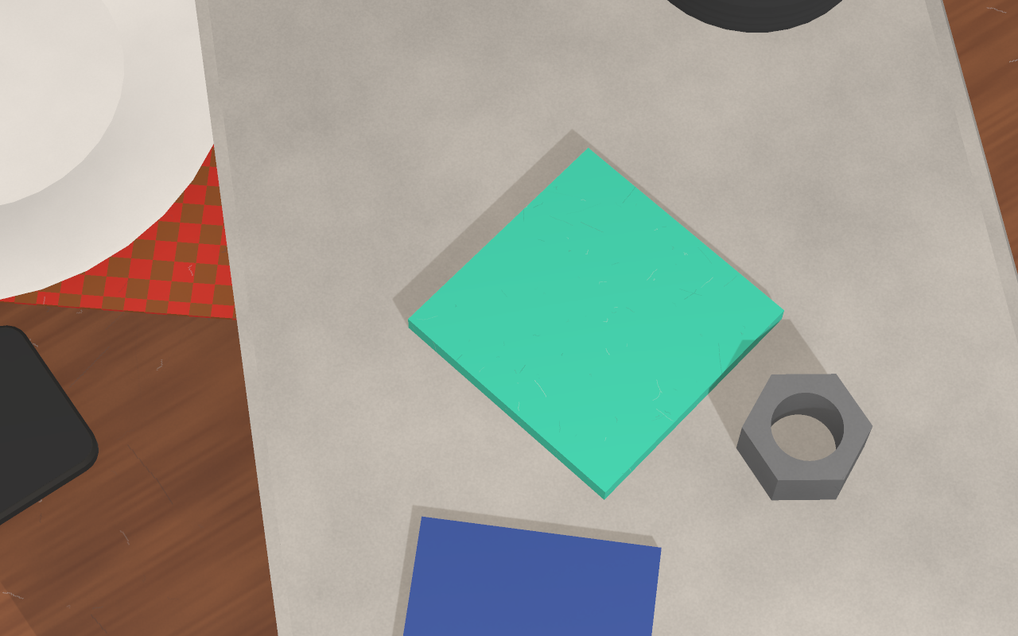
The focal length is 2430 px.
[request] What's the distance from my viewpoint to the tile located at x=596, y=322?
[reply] 709 mm.
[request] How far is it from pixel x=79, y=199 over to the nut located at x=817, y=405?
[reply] 420 mm.
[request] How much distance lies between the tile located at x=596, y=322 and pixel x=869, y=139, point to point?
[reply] 107 mm.
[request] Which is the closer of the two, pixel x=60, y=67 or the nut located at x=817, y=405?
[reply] The nut located at x=817, y=405.
